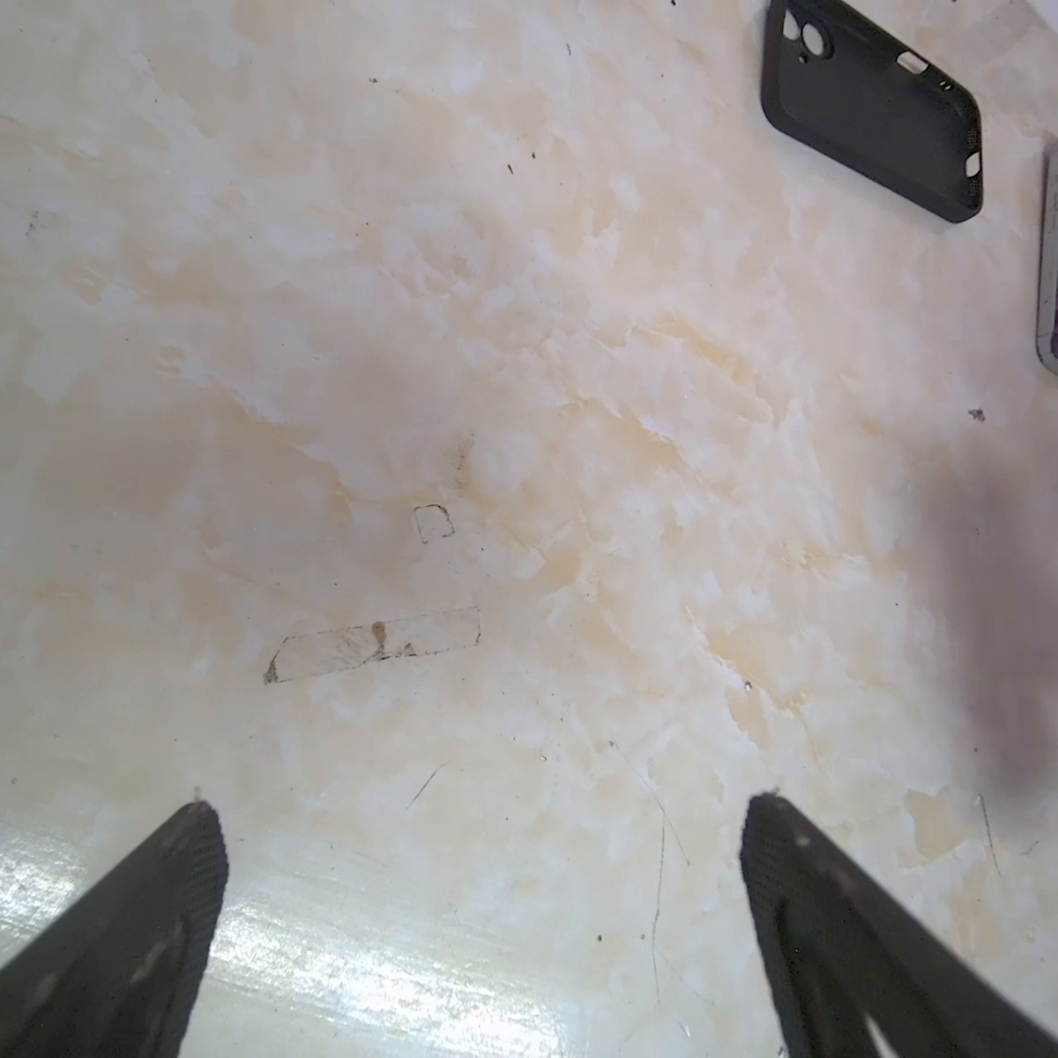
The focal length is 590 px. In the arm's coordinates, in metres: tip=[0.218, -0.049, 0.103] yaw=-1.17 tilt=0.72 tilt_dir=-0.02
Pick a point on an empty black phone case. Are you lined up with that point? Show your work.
Empty black phone case: at (868, 109)
Going straight down, the gripper lands at: (368, 737)
Gap right in the image ~ 0.250 m
Gap up in the image ~ 0.275 m
Image right, in the arm's axes = (cos(yaw), sin(yaw)) = (cos(-1.17), sin(-1.17)) = (0.390, -0.921)
Image up, in the arm's axes = (-sin(yaw), cos(yaw)) = (0.921, 0.390)
Move = gap right * image right + gap up * image up = 0.250 * (0.390, -0.921) + 0.275 * (0.921, 0.390) = (0.351, -0.123) m
Target = tip + move = (0.218, -0.049) + (0.351, -0.123) = (0.569, -0.172) m
Length of the move = sqrt(0.351**2 + (-0.123)**2) = 0.372 m
Lined up (within 0.02 m)? 0.372 >= 0.02, so no
